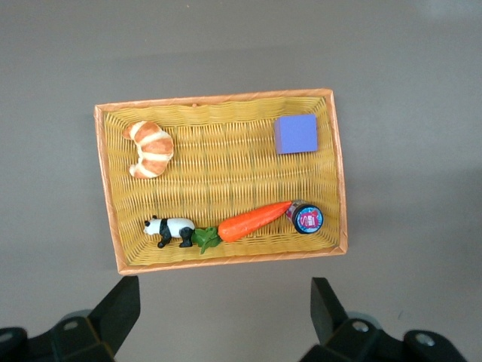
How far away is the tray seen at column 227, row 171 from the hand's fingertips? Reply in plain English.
Close to 38.8 cm.

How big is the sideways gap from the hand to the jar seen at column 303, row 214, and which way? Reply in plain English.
About 10.7 cm to the right, I think.

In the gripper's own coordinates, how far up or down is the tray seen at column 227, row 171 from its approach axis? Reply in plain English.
The gripper should go 5.2 cm up.

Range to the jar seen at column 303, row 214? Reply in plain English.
About 46.8 cm from the camera.

